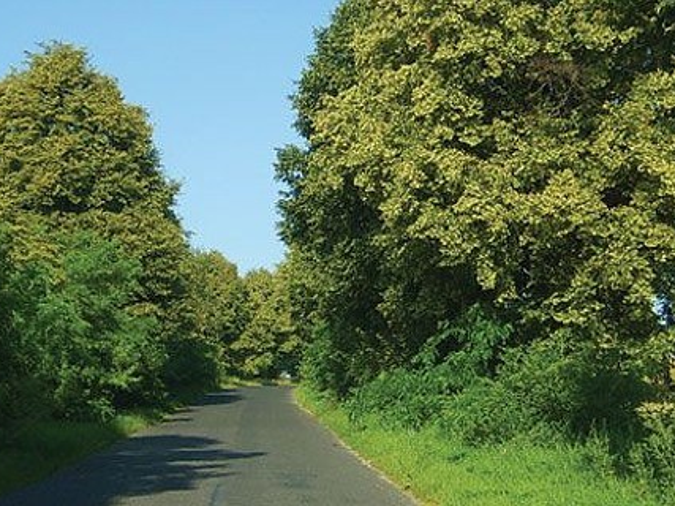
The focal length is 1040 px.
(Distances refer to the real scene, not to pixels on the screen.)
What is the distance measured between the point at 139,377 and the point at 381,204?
57.6ft

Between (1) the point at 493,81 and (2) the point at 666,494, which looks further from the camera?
(1) the point at 493,81

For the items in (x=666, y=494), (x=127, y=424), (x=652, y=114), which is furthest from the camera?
(x=127, y=424)

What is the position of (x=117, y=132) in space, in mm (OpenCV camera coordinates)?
(-9030, -4973, 42518)

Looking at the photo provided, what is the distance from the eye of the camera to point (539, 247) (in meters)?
20.1

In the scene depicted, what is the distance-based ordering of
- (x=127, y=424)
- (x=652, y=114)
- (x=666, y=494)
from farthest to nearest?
(x=127, y=424) → (x=652, y=114) → (x=666, y=494)

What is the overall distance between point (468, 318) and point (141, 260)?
2311 centimetres

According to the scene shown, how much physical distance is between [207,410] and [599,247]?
2927 cm

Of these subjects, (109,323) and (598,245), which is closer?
(598,245)

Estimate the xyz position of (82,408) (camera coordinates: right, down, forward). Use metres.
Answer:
(-7.49, 4.58, 30.38)

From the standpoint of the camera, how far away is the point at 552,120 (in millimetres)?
20057

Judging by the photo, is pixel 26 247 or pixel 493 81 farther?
pixel 26 247

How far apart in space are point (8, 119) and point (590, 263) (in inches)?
1078

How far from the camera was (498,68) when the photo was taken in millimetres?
20018

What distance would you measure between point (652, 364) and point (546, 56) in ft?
22.4

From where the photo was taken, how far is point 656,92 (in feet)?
63.0

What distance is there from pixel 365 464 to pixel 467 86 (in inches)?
307

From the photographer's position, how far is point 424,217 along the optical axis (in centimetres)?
1955

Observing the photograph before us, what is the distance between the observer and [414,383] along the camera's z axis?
2479cm

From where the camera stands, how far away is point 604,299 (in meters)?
20.9

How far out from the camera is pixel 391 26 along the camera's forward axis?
2178 centimetres

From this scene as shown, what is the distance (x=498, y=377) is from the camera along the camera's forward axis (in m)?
21.6

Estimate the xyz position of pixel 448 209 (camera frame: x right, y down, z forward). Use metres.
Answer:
(2.08, -0.82, 19.83)
